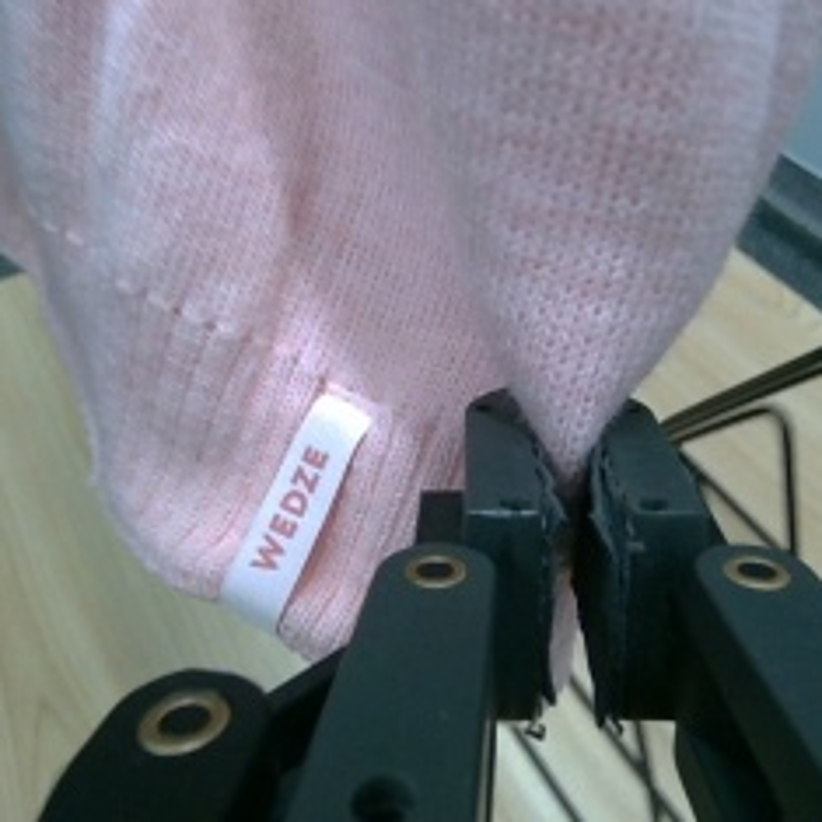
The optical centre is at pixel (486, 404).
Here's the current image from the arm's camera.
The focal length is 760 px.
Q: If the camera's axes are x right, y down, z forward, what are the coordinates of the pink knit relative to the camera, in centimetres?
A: (-1.5, -3.2, 11.2)
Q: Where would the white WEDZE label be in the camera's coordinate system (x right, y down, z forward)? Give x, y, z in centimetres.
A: (-3.6, 2.1, 14.2)
